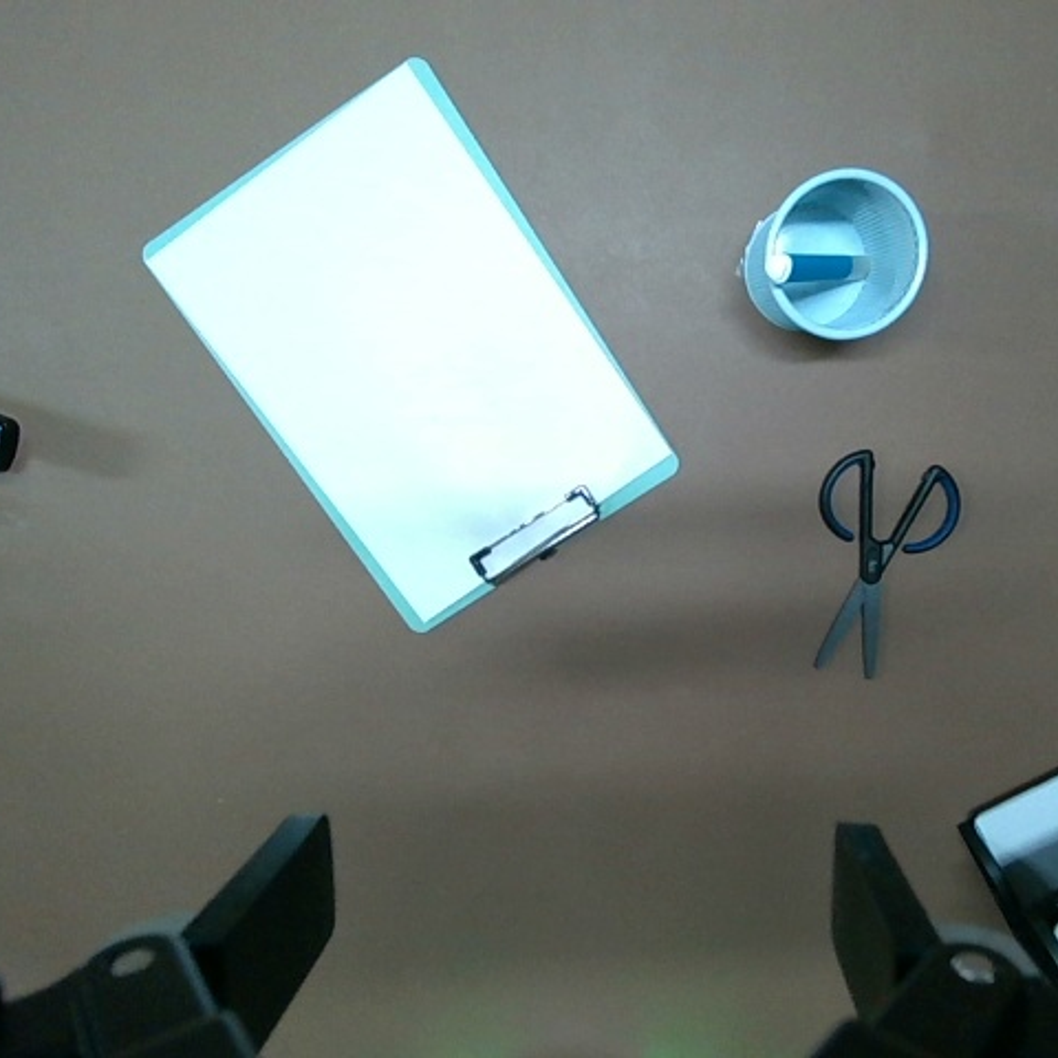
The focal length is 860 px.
Q: Quick one: depth of the clipboard located at (369, 285)? A rough figure will do.
A: The clipboard located at (369, 285) sits 22 inches from the camera.
Q: How wide is the clipboard located at (369, 285) from the gripper's point of view? A rough figure will do.
A: The clipboard located at (369, 285) is approximately 9 inches in width.
